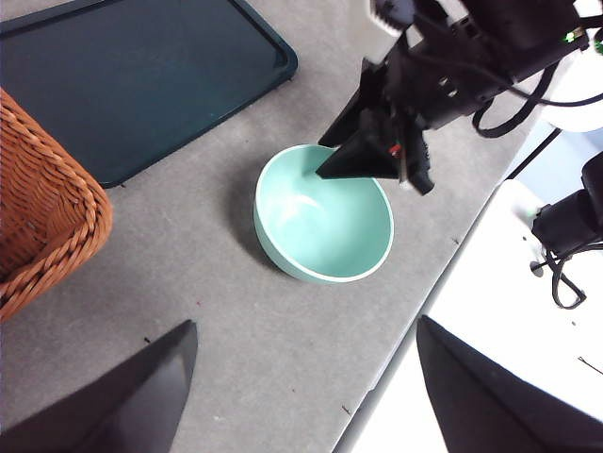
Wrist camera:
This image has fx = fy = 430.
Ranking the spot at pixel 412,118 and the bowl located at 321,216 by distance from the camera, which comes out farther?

bowl located at 321,216

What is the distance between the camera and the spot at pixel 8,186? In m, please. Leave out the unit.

0.284

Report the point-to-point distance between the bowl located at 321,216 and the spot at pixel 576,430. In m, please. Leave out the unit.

0.332

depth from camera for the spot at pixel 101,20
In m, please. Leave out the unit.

0.387

